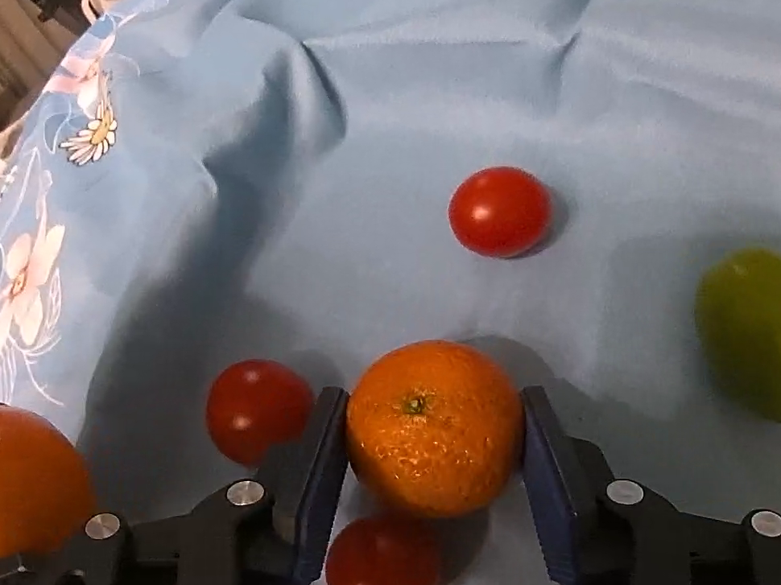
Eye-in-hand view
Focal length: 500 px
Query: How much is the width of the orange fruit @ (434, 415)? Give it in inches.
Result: Width-wise, the orange fruit @ (434, 415) comes in at 1.5 inches.
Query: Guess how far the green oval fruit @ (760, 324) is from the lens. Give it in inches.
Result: The z-distance from the camera to the green oval fruit @ (760, 324) is 3.8 inches.
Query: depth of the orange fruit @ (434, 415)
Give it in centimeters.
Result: The camera sees the orange fruit @ (434, 415) at a depth of 9.6 centimeters.
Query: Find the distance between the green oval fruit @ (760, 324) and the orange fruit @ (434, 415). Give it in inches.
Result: A string stretched from the green oval fruit @ (760, 324) to the orange fruit @ (434, 415) would measure 3.0 inches.
